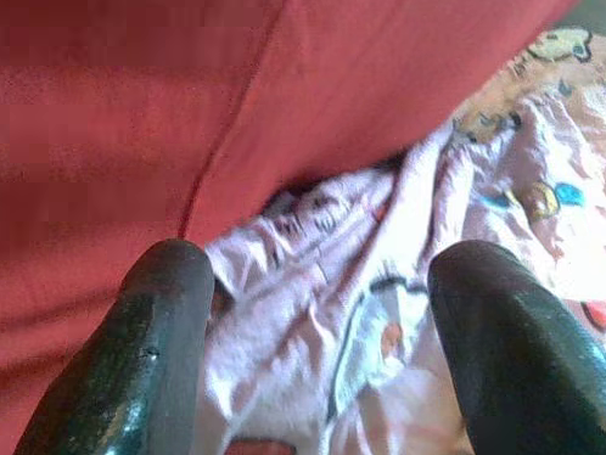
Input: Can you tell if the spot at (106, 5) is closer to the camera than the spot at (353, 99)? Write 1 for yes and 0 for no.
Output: 1
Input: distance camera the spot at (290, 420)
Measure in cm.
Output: approximately 34.8 centimeters
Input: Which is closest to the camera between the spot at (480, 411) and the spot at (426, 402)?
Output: the spot at (480, 411)
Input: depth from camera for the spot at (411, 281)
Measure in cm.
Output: approximately 44.1 centimeters
